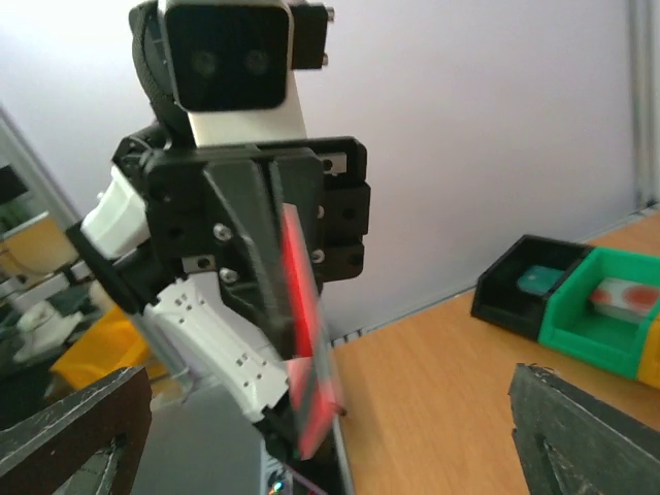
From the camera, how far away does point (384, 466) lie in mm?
539

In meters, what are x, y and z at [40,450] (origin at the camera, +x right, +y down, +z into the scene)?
(-0.043, 0.031, 0.061)

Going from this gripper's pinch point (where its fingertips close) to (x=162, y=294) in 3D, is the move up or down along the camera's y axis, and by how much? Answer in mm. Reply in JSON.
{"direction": "down", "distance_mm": 26}

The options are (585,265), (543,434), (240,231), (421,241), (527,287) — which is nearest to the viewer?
(543,434)

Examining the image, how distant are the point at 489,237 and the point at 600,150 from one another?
264 millimetres

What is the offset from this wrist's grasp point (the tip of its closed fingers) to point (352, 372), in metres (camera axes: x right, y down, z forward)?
(0.043, 0.191, 0.615)

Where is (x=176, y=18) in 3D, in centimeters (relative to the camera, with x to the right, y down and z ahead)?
(-4.9, -7.4, 13.0)

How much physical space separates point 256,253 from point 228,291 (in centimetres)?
4.4

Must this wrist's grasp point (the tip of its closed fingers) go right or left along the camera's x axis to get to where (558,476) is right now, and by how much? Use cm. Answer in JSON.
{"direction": "right", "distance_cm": 4.5}

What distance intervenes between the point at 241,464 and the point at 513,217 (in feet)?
2.191

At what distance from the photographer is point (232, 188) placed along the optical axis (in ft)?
0.496

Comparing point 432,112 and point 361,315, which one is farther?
point 361,315

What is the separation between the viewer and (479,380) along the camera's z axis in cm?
59.7

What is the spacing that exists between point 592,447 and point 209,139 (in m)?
0.171

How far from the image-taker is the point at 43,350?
1.214m

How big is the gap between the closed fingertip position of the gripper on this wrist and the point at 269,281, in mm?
41

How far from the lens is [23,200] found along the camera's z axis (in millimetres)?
775

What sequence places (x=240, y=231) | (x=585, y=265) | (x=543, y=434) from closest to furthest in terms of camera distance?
(x=543, y=434) → (x=240, y=231) → (x=585, y=265)

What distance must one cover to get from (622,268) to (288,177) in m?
0.641

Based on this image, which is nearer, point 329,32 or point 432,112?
point 329,32

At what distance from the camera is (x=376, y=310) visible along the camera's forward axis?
0.862 m

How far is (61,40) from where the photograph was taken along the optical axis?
0.585m

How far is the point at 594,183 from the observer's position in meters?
0.802

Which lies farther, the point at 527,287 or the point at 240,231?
the point at 527,287

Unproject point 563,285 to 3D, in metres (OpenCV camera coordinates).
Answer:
(0.342, 0.059, 0.582)

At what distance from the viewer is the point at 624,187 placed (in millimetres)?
816

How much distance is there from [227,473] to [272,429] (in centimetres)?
20.5
